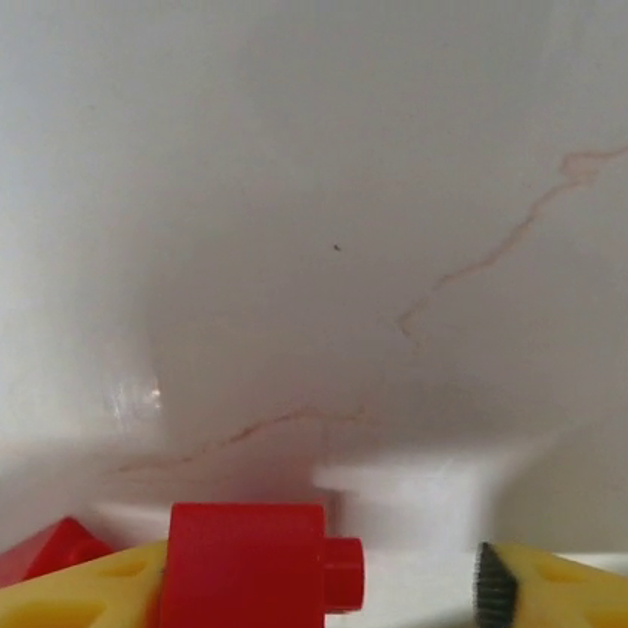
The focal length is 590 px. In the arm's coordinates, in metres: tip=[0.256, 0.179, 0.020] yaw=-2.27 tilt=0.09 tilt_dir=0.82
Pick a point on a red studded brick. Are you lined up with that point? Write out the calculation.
Red studded brick: at (251, 612)
Where the gripper would land: (342, 567)
Gap right in the picture ≈ -0.009 m
Gap up in the picture ≈ 0.014 m (measured in the arm's xy plane; from this camera angle, the point appears below the landing spot)
Picture right, in the arm's axes = (cos(yaw), sin(yaw)) = (cos(-2.27), sin(-2.27)) = (-0.644, -0.765)
Picture up, in the arm's axes = (-sin(yaw), cos(yaw)) = (0.765, -0.644)
Move = gap right × picture right + gap up × picture up = -0.009 × (-0.644, -0.765) + 0.014 × (0.765, -0.644) = (0.017, -0.002) m
Goal = tip + move = (0.256, 0.179) + (0.017, -0.002) = (0.273, 0.177) m
Length of the move = √(0.017² + (-0.002)²) = 0.017 m
Lined up (within 0.02 m)? 0.017 < 0.02, so yes
